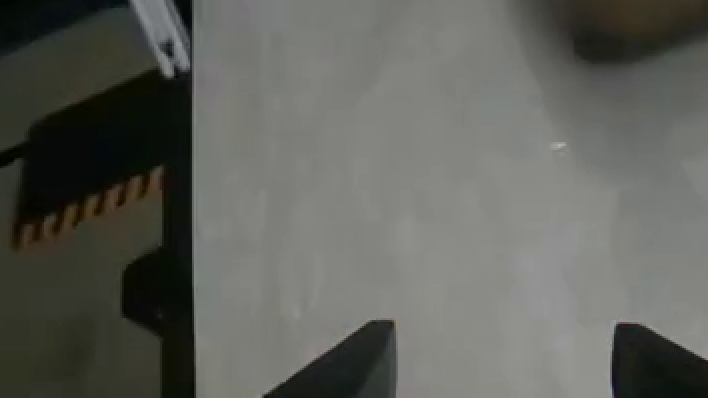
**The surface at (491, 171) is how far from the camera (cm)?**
Roughly 30.0 centimetres from the viewpoint.

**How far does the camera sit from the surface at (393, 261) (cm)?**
Estimated at 29.4 centimetres.

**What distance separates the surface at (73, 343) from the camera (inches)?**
Estimated at 13.5 inches.

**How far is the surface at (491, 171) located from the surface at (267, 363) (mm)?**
Close to 133 millimetres.

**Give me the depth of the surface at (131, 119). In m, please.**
It's roughly 0.434 metres from the lens.

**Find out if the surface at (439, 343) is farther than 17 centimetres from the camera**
Yep

